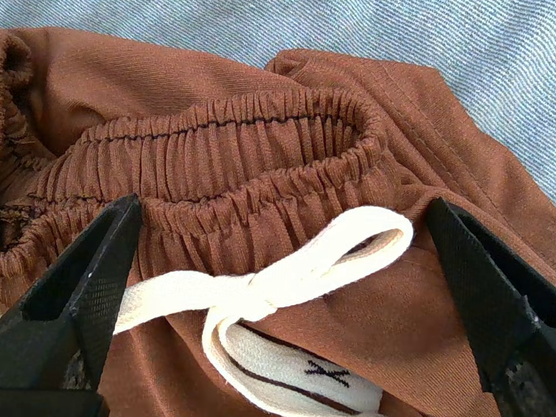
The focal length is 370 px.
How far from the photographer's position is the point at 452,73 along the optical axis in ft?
0.477

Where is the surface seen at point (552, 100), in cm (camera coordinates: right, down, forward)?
(9.9, -3.9, 13.9)

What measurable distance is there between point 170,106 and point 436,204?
0.093m

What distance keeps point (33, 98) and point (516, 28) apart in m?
0.178

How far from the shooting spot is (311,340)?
104mm

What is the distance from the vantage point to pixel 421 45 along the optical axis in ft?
0.476

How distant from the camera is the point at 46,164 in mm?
131

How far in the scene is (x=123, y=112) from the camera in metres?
0.131

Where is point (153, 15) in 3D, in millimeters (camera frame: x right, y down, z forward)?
(-53, -82, 156)

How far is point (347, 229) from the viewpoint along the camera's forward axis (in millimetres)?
97

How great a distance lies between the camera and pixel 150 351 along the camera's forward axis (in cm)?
12.2

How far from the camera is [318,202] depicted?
106 millimetres

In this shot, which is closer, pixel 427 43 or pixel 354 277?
pixel 354 277

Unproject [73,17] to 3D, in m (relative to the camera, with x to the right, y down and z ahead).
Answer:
(-0.091, -0.086, 0.161)

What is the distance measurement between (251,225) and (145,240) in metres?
0.033

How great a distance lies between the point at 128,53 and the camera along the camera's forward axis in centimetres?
13.3

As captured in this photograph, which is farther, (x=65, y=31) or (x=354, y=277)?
(x=65, y=31)

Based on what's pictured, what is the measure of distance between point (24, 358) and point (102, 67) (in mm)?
110

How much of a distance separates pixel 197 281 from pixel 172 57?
8.1cm

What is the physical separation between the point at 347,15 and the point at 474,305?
0.114 metres
